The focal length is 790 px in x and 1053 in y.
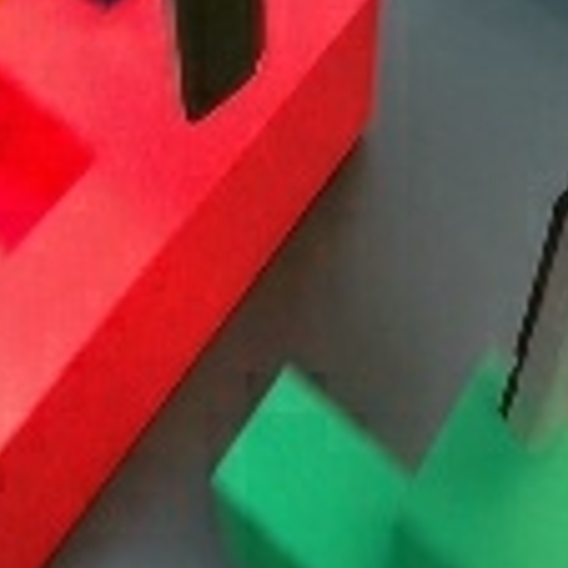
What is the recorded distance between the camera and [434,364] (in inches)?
10.23

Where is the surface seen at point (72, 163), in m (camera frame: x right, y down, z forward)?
(-0.064, -0.027, 0.247)

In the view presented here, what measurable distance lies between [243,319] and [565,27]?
0.551ft

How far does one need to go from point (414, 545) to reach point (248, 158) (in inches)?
4.89

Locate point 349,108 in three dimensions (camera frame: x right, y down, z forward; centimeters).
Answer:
(2.3, -4.6, 28.1)

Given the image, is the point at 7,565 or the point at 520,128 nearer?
the point at 7,565

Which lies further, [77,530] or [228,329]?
[228,329]

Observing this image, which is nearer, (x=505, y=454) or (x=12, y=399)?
(x=505, y=454)

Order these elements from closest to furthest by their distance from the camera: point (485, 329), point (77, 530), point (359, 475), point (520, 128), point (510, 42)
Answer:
point (359, 475), point (77, 530), point (485, 329), point (520, 128), point (510, 42)

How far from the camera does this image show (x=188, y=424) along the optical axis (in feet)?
0.828

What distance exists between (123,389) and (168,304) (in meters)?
0.023

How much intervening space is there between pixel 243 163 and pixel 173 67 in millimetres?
80

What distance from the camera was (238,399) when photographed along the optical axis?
0.840ft

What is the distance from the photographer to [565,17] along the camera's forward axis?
1.086 feet

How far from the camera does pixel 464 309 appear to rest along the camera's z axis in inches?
10.58

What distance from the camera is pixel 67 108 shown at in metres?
0.240

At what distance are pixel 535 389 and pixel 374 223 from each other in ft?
0.542

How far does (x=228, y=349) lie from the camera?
0.264 meters

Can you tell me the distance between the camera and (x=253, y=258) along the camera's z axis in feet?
0.875

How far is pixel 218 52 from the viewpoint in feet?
0.521

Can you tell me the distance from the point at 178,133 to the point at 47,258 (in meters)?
0.047

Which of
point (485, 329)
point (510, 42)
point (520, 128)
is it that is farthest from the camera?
point (510, 42)

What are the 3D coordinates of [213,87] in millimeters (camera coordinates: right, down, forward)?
(-14, -29, 162)
